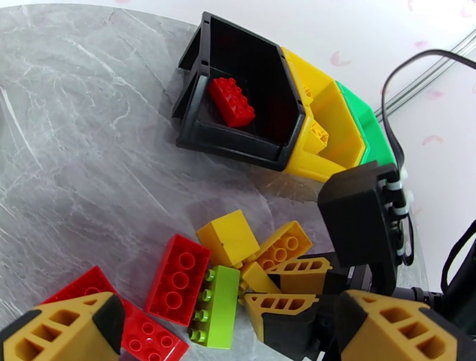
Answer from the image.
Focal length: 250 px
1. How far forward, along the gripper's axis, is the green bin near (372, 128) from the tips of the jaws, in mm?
Something like 353 millimetres.
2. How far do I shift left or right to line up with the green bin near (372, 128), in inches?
10.4 inches to the right, approximately.
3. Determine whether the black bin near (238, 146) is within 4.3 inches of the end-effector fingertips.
nope
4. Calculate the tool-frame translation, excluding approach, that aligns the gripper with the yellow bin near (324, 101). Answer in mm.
The gripper should go 151 millimetres to the right and 36 millimetres up.
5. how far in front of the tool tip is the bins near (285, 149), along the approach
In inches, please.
Around 7.3 inches forward.
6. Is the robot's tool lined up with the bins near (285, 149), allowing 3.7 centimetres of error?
nope
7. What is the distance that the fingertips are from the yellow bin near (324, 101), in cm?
That's about 36.9 centimetres.
